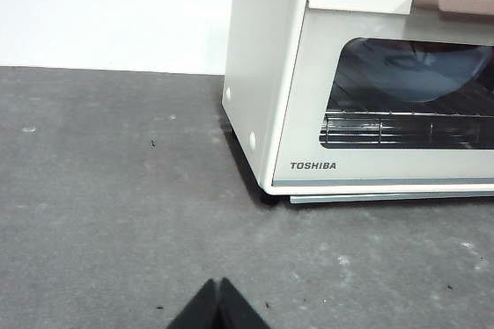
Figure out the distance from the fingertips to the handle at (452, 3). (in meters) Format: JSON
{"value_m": 0.245}
